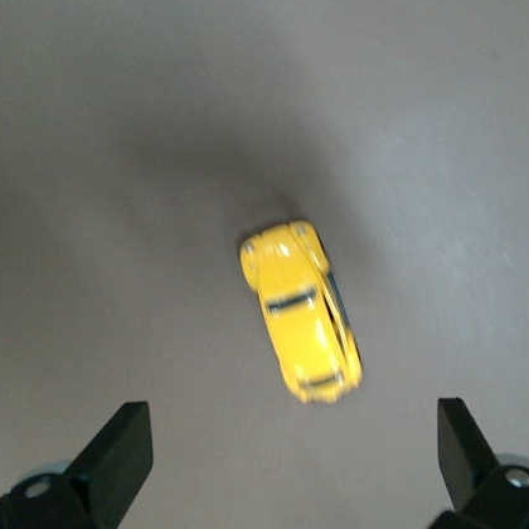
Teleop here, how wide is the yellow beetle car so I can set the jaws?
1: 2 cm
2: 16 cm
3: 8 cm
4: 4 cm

4

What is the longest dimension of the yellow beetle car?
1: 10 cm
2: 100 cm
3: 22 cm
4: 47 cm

1

